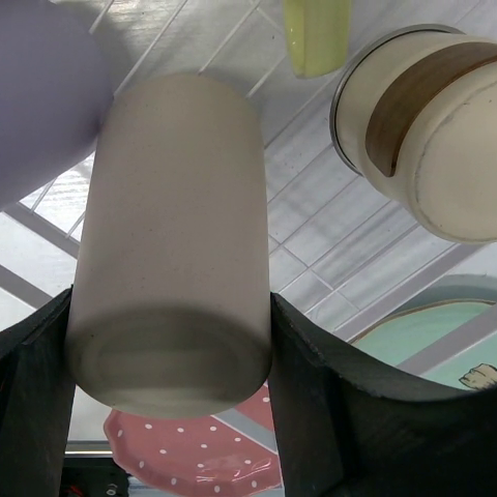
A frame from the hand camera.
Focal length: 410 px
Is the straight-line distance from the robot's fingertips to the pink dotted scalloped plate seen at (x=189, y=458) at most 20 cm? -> no
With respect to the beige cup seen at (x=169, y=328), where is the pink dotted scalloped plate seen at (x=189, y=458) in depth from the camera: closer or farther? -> farther
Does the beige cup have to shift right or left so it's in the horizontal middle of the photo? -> right
